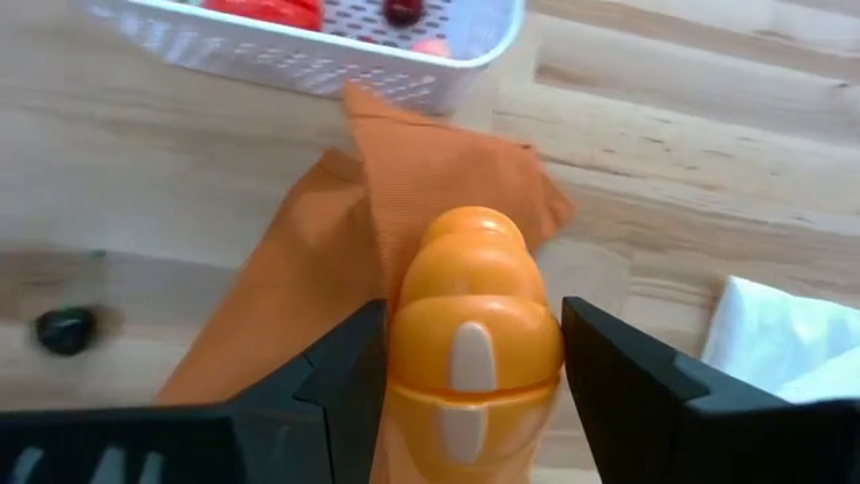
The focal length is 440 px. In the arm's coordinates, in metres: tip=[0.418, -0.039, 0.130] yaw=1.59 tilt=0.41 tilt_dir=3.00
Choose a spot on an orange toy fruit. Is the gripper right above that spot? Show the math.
Orange toy fruit: at (470, 338)
Going straight down, the gripper lands at: (481, 316)
Error right in the image ~ -0.006 m
Error up in the image ~ -0.002 m
Image right, in the arm's axes = (cos(yaw), sin(yaw)) = (cos(1.59), sin(1.59)) = (-0.019, 1.000)
Image up, in the arm's axes = (-sin(yaw), cos(yaw)) = (-1.000, -0.019)
Move = error right * image right + error up * image up = -0.006 * (-0.019, 1.000) + (-0.002) * (-1.000, -0.019) = (0.002, -0.006) m
New position = tip + move = (0.418, -0.039) + (0.002, -0.006) = (0.420, -0.045) m
Distance to move = sqrt(0.002**2 + (-0.006)**2) = 0.006 m
Lined up (within 0.02 m)? 0.006 < 0.02, so yes
